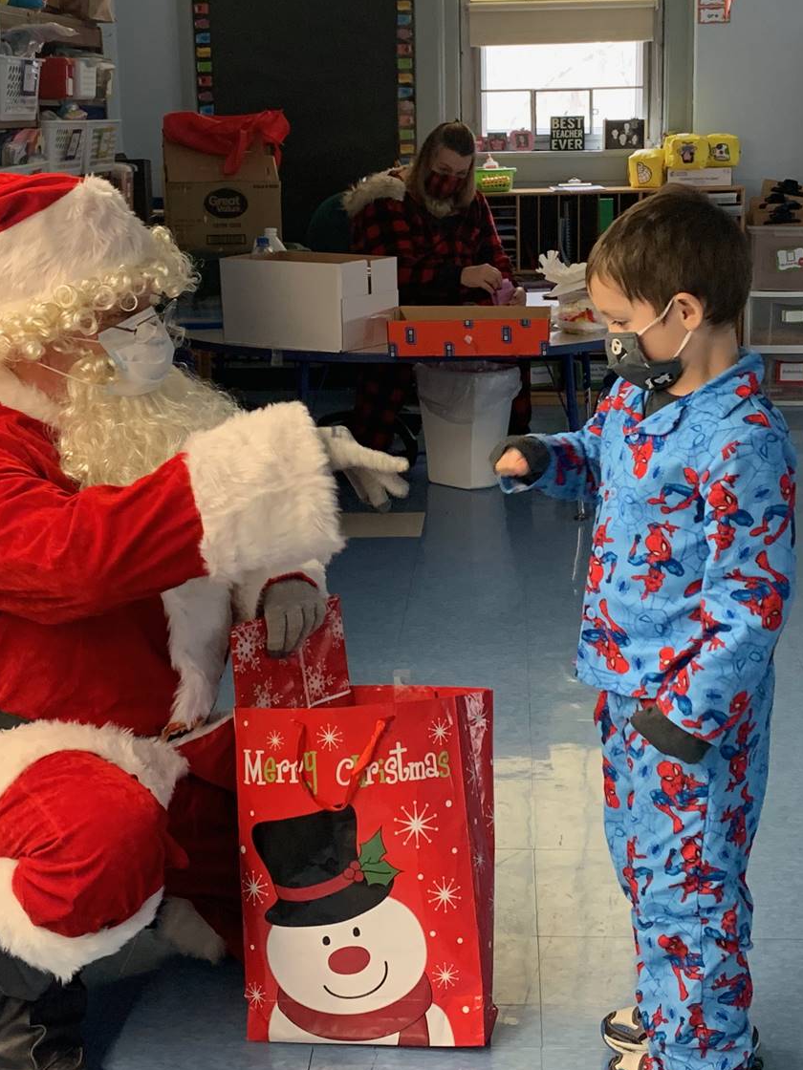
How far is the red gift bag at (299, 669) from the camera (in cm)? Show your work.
Opposite edges: (230, 653), (346, 653)
Physical span ≈ 18.2 cm
Span in the image = 346 − 230 = 116 px
Focal length ≈ 1530 px
Distance from the camera = focal length × physical span ÷ span in the image = 1530 × 18.2 ÷ 116 = 240.1 cm
